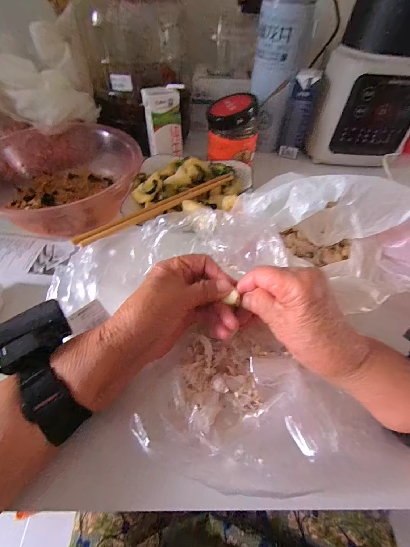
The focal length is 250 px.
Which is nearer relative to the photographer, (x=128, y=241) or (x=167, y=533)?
(x=128, y=241)

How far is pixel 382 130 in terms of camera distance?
0.424 metres

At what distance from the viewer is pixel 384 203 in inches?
9.78

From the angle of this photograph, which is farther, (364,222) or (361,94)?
(361,94)

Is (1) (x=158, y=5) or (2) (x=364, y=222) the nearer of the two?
(2) (x=364, y=222)

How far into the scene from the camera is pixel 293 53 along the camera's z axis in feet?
1.285

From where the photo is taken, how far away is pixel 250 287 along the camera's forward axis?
0.230 meters

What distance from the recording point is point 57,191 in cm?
40.5

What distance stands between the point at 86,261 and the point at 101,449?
0.169 m

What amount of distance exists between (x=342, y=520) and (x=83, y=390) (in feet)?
1.504

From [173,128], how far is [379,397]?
1.411 ft

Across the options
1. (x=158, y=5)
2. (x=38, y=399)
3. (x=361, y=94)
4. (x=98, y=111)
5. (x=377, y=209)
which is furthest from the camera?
(x=98, y=111)

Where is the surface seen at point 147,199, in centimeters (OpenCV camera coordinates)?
(-8.2, -10.6, 36.1)

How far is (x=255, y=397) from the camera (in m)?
0.220

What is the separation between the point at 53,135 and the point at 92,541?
0.612 meters

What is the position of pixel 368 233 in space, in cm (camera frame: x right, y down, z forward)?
(17.9, -4.4, 27.9)

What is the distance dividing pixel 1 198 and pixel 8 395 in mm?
290

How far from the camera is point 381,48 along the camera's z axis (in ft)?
1.277

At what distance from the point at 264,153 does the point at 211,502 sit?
1.752ft

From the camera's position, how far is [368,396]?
0.613 feet

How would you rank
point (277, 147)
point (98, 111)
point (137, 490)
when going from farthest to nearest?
point (277, 147)
point (98, 111)
point (137, 490)

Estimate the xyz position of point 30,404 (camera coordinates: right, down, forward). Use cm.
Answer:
(-12.1, 9.0, 17.5)

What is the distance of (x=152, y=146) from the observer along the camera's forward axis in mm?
422
